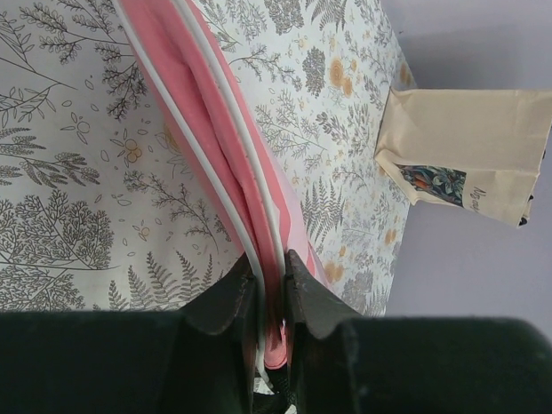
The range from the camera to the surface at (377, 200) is 70.5 centimetres.
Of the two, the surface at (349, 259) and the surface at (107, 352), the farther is the surface at (349, 259).
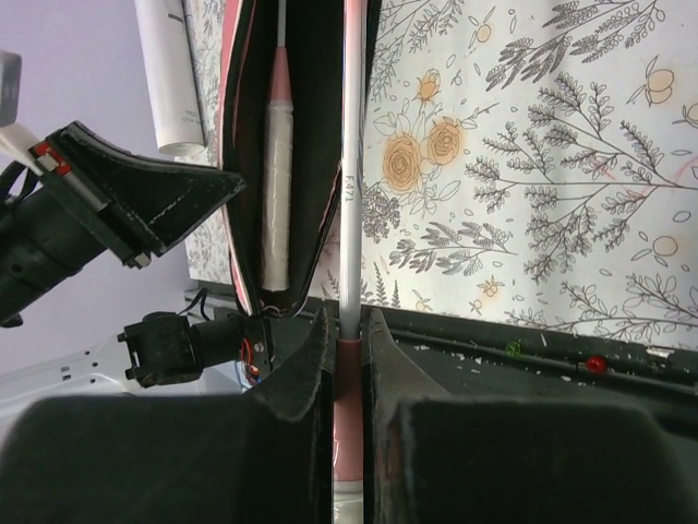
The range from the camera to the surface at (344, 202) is 13.0 centimetres.
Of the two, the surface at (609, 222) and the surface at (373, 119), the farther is the surface at (373, 119).
